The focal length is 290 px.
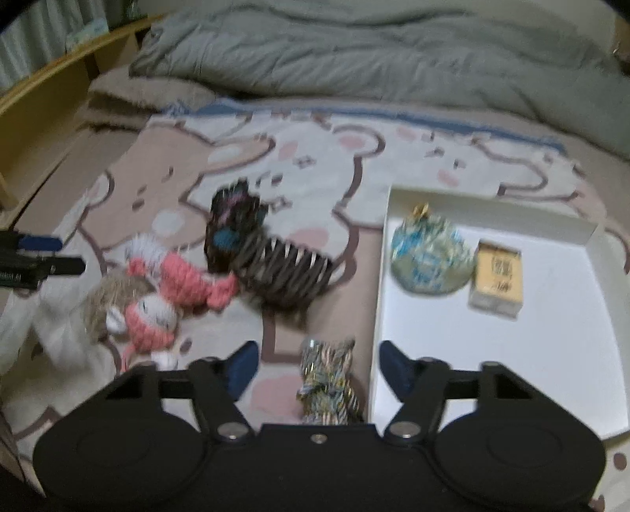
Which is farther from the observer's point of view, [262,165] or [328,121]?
[328,121]

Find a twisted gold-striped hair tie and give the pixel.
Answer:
[328, 377]

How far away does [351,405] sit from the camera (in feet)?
0.642

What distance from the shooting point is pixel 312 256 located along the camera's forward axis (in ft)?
0.880

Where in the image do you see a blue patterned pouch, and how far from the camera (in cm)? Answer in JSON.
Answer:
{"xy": [429, 258], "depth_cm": 27.2}

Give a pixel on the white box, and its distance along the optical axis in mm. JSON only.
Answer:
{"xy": [559, 346], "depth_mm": 226}

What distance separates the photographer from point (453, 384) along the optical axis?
0.079 metres

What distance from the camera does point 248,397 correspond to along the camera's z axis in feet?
0.755

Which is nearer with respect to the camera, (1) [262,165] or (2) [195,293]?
(2) [195,293]

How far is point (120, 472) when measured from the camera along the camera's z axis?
35 mm

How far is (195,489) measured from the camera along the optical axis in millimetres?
37

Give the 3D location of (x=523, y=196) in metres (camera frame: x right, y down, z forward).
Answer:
(0.316, -0.120, 0.368)

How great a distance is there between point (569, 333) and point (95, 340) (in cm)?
54.3

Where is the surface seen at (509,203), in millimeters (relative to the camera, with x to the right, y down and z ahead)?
(228, -85, 296)

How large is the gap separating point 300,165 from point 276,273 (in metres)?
0.234

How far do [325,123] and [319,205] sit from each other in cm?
22.5

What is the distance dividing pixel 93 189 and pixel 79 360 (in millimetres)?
349

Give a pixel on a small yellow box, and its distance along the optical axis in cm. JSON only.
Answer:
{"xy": [498, 280], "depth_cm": 25.2}

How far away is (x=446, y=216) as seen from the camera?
0.327 metres

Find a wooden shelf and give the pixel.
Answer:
[47,91]

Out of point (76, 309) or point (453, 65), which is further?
point (453, 65)

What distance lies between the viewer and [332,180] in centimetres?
39.9
